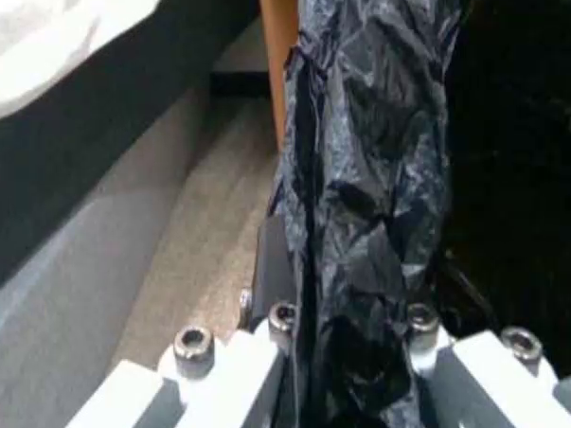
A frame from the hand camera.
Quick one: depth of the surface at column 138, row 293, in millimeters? Its depth is about 686 millimeters.
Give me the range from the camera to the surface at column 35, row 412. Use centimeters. Maybe 45.9 centimeters.
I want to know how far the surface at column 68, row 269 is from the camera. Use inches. Close to 20.0 inches.
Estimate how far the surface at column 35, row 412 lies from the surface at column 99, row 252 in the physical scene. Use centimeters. roughly 15.9 centimeters
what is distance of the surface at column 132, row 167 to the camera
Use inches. About 25.9 inches from the camera.
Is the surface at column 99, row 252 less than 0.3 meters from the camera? no
